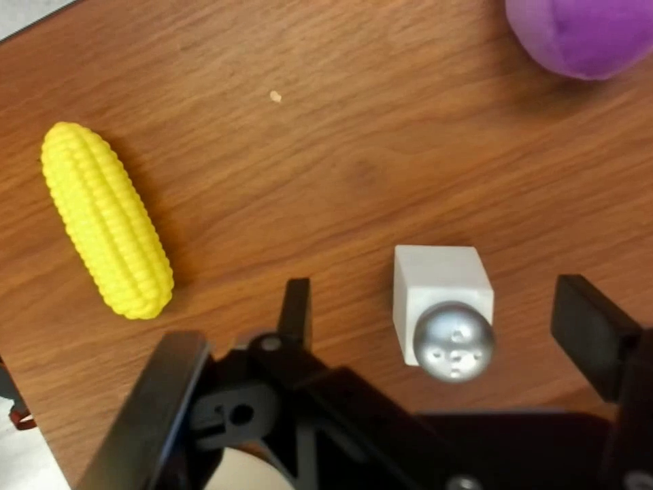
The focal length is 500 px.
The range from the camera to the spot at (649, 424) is 8.3 centimeters.
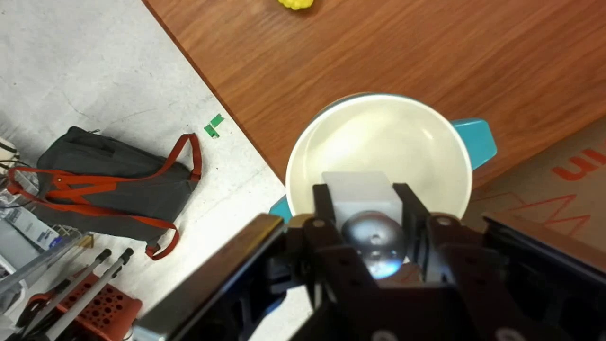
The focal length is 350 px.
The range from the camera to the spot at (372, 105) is 22.9 centimeters.
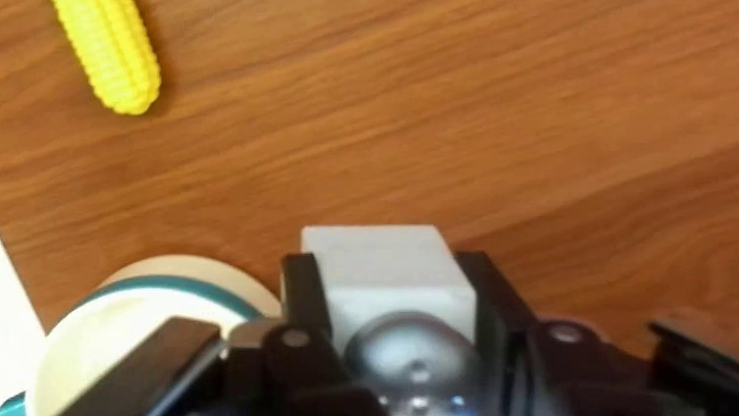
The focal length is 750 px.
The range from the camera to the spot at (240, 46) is 33.1 centimeters.
